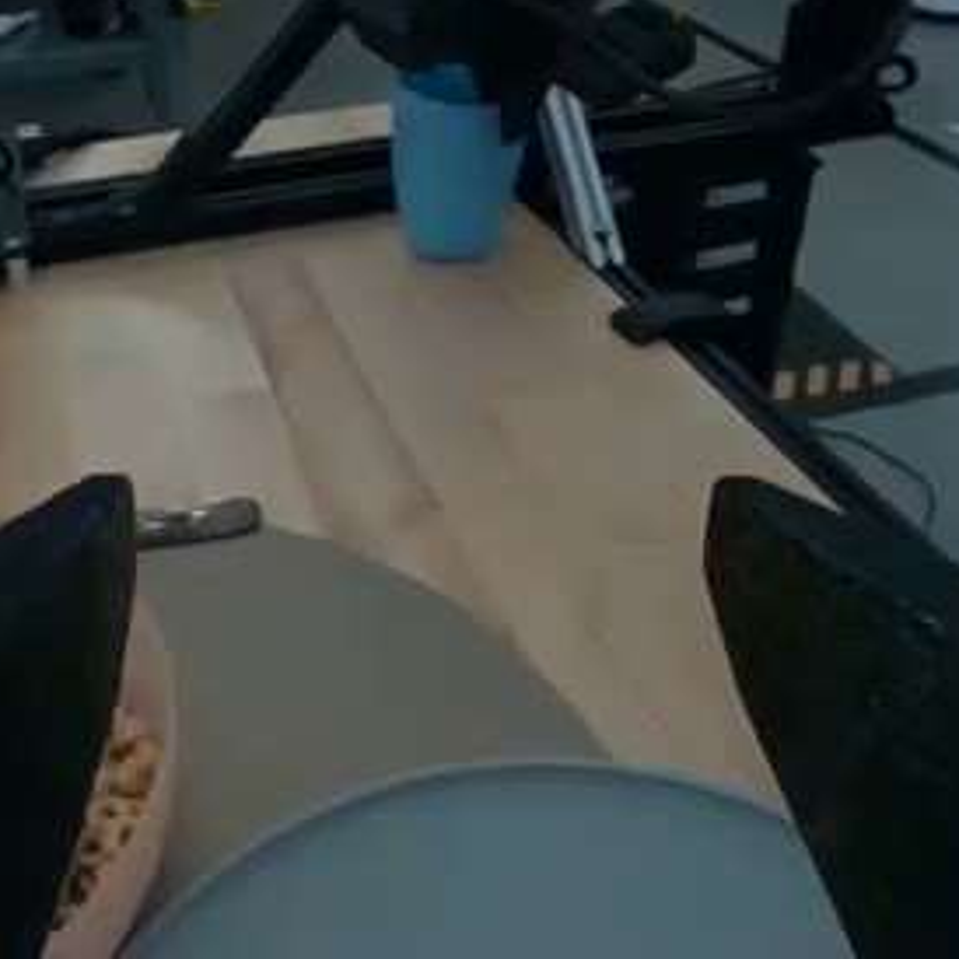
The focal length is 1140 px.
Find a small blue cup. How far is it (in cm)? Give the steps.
Position in the image: (453, 169)
Edge pixels: (392, 166), (522, 160)
Size in pixels = √((522 - 392)² + (166 - 160)²) = 130 px
Real size ≈ 7.1 cm
Distance = focal length · real size / size in pixels = 1140 · 7.1 / 130 = 62.3 cm
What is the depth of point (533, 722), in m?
0.365
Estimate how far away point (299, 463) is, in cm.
48.9
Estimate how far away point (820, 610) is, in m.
0.087
